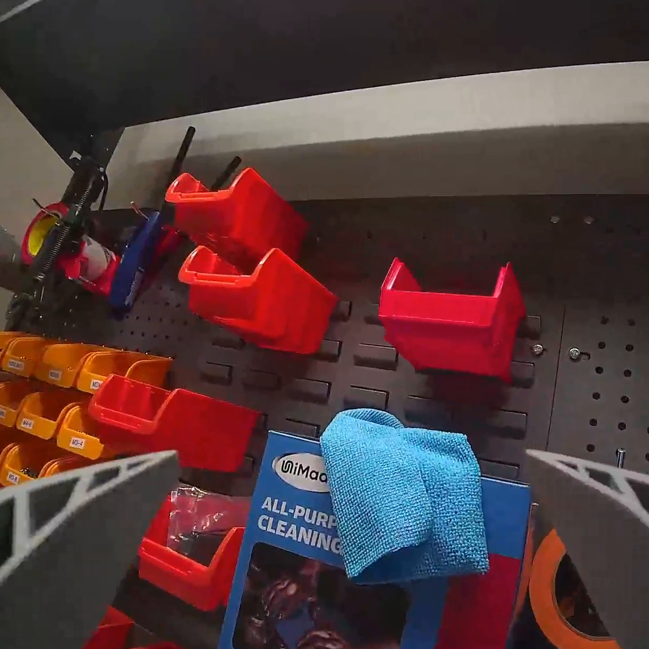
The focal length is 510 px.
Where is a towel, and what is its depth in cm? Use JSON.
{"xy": [406, 486], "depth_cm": 29.7}
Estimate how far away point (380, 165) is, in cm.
83.4
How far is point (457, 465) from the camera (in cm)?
30.4
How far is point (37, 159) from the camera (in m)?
1.479
